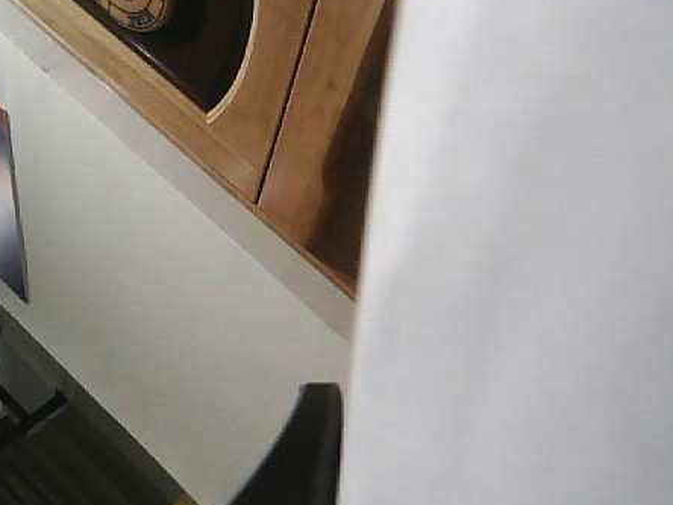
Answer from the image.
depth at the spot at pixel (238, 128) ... 90.4 cm
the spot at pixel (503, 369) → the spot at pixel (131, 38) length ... 97.4 cm
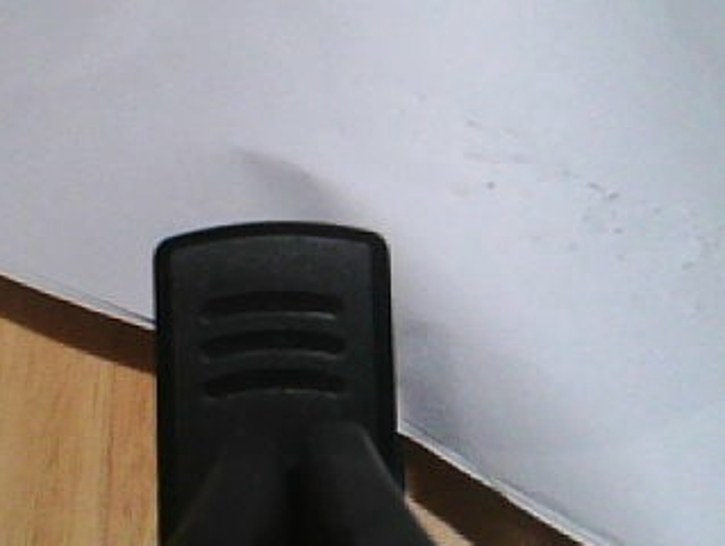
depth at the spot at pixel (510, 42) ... 25.7 cm
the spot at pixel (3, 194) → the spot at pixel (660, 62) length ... 15.0 cm
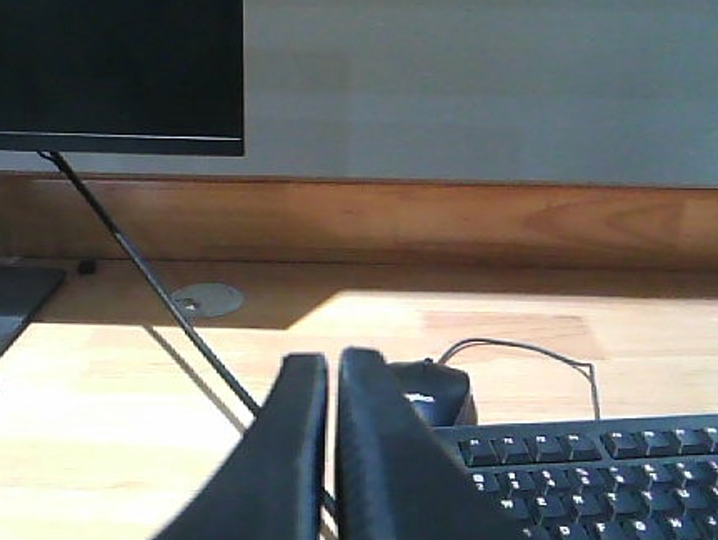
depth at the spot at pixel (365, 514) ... 7.8 cm
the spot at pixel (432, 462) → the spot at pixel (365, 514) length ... 1.1 cm
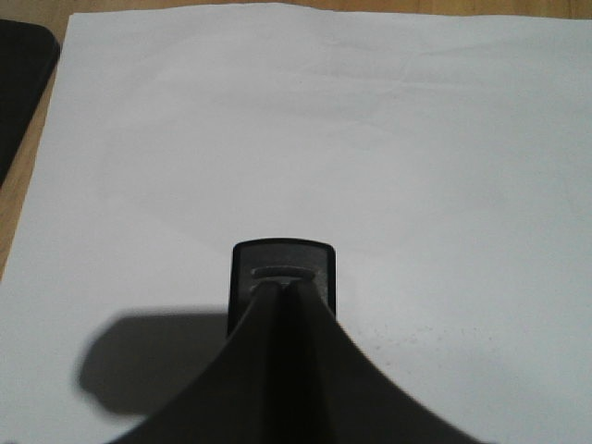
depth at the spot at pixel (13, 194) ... 21.5 cm
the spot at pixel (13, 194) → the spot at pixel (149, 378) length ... 10.8 cm
